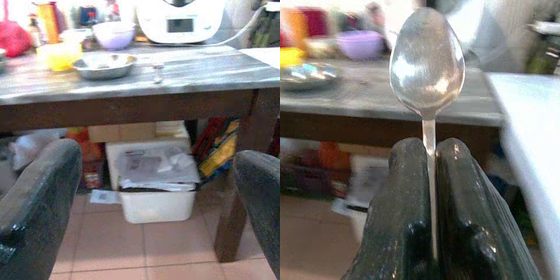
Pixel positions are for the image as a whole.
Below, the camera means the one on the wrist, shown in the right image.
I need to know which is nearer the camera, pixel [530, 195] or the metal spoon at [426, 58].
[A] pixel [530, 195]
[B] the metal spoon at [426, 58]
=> [B]
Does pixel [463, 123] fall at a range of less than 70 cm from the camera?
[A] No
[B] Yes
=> [B]
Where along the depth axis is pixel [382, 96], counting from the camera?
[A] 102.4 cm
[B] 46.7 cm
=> [B]
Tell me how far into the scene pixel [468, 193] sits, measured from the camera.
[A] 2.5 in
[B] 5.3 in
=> [A]
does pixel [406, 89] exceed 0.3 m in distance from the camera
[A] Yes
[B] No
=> [B]
